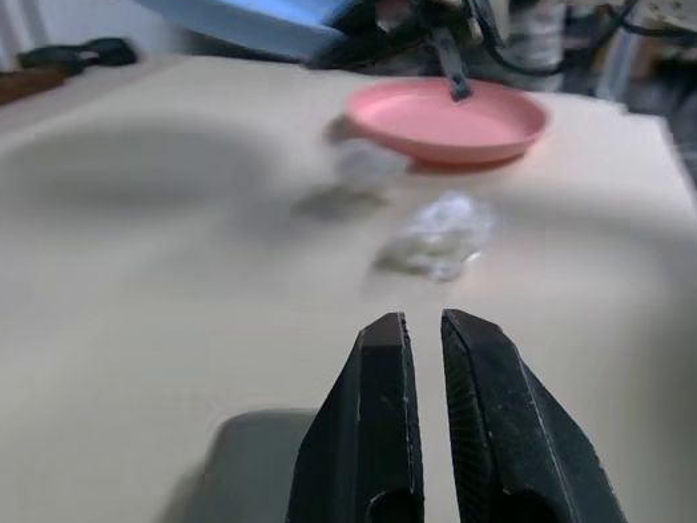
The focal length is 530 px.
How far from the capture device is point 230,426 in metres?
0.215

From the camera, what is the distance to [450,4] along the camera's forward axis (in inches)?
11.19

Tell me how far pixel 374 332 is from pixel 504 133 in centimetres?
45.7

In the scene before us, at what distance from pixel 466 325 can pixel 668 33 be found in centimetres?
37.1

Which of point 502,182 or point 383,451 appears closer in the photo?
point 383,451

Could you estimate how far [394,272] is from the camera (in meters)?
0.322

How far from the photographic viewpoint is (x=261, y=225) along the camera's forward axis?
367 millimetres

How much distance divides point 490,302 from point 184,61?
2.159 feet

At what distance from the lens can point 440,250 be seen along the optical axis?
315 mm

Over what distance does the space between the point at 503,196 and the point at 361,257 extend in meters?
0.138

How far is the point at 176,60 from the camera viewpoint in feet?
2.579

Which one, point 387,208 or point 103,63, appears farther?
point 103,63

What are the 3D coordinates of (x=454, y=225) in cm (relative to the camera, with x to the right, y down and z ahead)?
(6.4, -2.1, 31.3)

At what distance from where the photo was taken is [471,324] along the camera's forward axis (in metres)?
0.083

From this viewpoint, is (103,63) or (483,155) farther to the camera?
(103,63)

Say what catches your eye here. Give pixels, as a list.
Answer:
- salmon pink plate (448, 119)

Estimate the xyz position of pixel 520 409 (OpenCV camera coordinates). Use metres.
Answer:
(0.022, 0.019, 0.065)

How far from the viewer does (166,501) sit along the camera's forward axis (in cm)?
19.3
